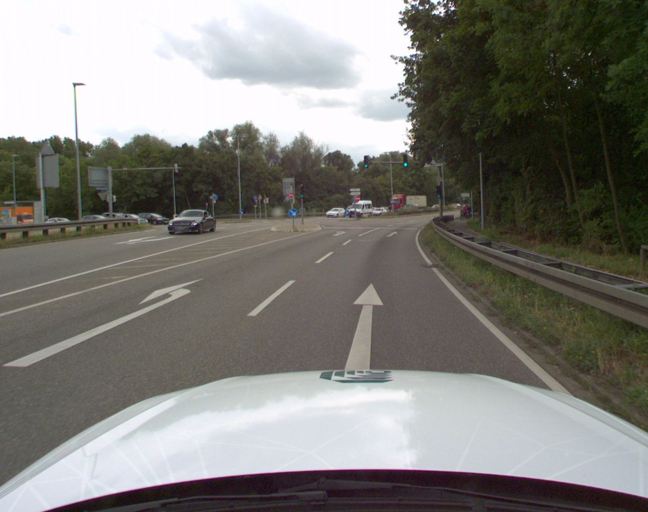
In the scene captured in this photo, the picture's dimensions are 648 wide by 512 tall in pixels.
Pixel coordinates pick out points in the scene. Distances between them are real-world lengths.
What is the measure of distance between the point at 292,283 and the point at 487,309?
3.87m

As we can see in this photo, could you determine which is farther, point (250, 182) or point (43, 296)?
point (250, 182)

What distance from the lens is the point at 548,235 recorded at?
1537cm

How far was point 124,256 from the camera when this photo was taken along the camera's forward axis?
47.8 ft

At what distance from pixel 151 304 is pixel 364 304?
3.28m

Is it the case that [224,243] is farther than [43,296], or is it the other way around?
[224,243]

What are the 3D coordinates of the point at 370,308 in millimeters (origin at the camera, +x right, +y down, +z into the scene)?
(734, 758, 6704)

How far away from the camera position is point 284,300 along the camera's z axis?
23.7 feet

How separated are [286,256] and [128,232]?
16949mm

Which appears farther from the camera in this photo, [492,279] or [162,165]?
[162,165]

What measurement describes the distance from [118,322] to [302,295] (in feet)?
9.61

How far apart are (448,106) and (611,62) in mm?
8210

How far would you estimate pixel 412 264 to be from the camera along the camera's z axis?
12.1 m

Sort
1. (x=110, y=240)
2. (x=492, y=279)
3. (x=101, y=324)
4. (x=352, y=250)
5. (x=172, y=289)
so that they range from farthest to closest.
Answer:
(x=110, y=240)
(x=352, y=250)
(x=172, y=289)
(x=492, y=279)
(x=101, y=324)

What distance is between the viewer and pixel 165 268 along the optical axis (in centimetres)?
1135

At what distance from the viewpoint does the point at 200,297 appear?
7584 millimetres

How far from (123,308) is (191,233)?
64.3ft

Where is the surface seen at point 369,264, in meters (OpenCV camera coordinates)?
(1.26, 0.22, 11.78)

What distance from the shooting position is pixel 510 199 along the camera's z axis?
2102 centimetres

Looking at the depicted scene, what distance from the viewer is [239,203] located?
76286mm

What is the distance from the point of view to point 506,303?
20.3ft

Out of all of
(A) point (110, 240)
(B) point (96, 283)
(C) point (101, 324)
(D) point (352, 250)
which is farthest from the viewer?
(A) point (110, 240)

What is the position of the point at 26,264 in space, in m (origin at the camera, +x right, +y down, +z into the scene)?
(-8.06, 0.16, 12.50)
